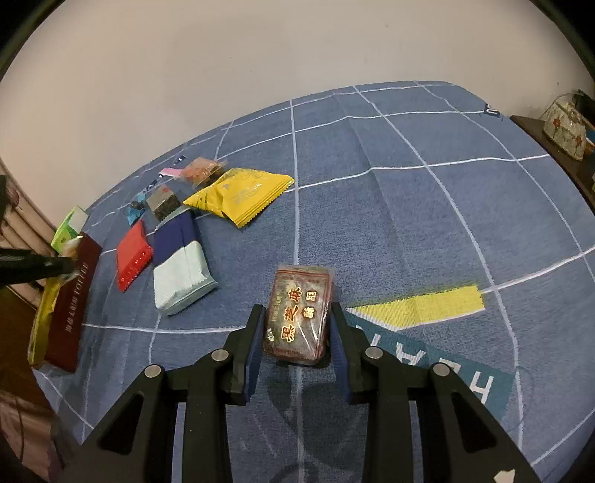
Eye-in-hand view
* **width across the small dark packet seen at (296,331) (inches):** 1.2
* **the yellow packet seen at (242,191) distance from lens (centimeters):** 19.5
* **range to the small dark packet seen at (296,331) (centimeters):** 10.6
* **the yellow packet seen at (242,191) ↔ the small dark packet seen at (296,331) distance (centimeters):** 13.7
